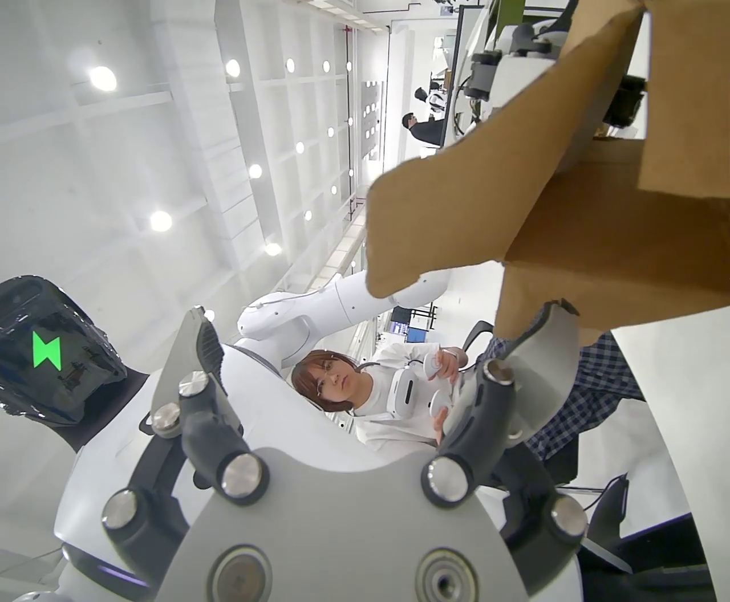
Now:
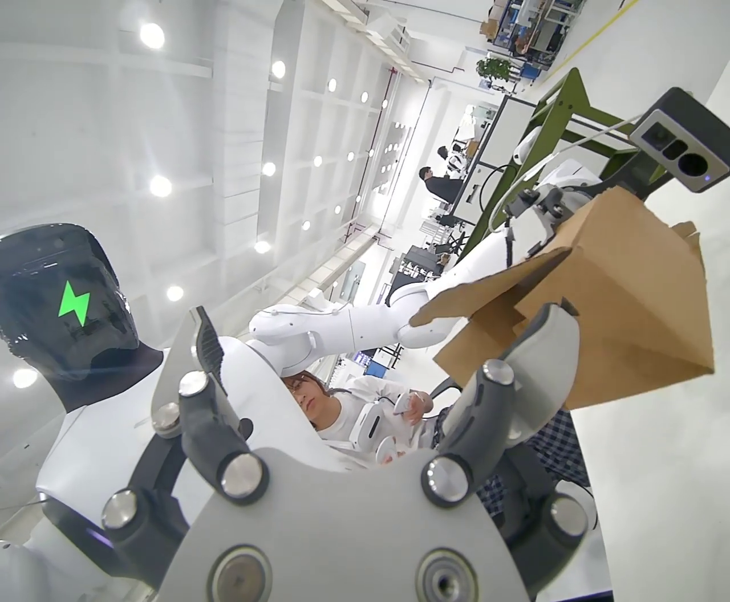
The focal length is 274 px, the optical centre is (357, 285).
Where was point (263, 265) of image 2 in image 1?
[280, 266]
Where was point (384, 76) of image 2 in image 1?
[339, 37]
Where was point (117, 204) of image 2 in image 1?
[128, 250]
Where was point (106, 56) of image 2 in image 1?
[68, 113]
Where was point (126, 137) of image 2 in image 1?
[114, 184]
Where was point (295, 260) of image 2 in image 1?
[308, 253]
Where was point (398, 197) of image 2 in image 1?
[391, 158]
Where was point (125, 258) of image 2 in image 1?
[152, 297]
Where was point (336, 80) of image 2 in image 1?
[293, 58]
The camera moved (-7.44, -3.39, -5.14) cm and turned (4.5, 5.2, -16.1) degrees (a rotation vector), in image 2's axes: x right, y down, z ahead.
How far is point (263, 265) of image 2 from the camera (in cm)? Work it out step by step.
Match in image 1: (280, 266)
Lens distortion: small
With the camera's turn undone = (280, 266) rotated by (-4.5, -5.2, 16.1) degrees = (259, 262)
Parallax in x = 259 - 263 = -4 px, too small to triangulate
Estimated depth ≈ 532.8 cm
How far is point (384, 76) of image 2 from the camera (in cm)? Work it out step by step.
Match in image 1: (339, 37)
Lens distortion: too large to triangulate
Estimated depth ≈ 604.7 cm
